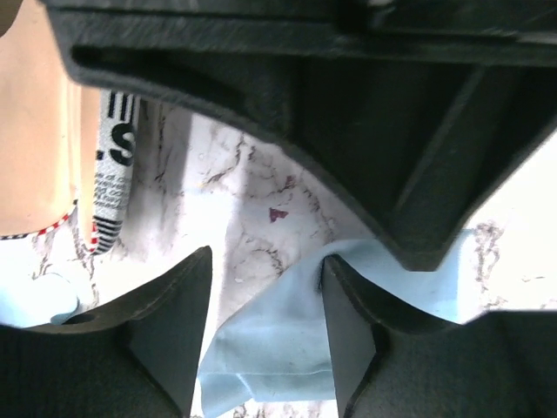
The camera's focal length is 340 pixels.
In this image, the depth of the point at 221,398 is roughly 177 millimeters.
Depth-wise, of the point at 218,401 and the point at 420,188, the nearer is the point at 420,188.
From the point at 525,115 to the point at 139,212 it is 165 millimeters.
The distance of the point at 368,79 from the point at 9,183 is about 172 millimeters.
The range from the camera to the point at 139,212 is 177 millimeters.
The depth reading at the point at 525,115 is 76 millimeters.
